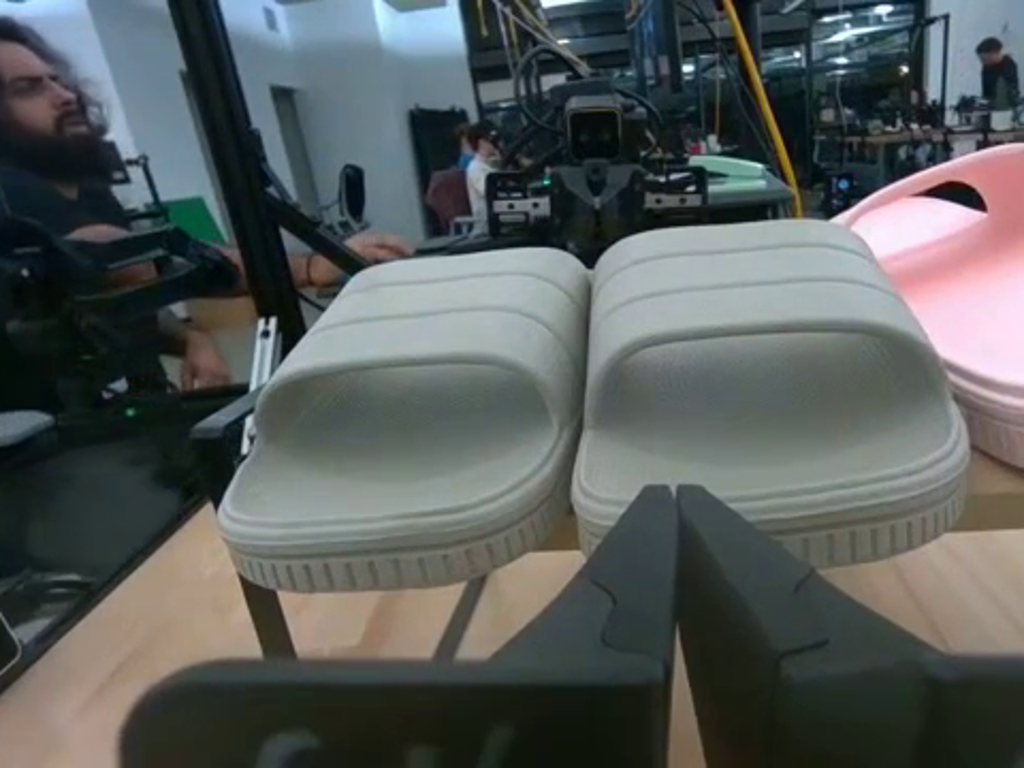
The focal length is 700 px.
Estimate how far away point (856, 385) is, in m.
0.174
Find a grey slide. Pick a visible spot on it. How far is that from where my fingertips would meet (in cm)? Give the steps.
Where the fingertips would meet: at (680, 506), depth ≈ 10.9 cm
Grey slide: at (771, 397), depth ≈ 17.4 cm
Forward = object depth - fingertip depth = 17.4 - 10.9 = 6.5 cm
Right of the fingertips ≈ 2.9 cm
Down from the fingertips ≈ -1.6 cm
Total distance = √(forward² + right² + down²) = √(6.5² + 2.9² + (-1.6)²) = 7.3 cm
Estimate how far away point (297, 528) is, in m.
0.152
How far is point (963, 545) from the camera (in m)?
0.401
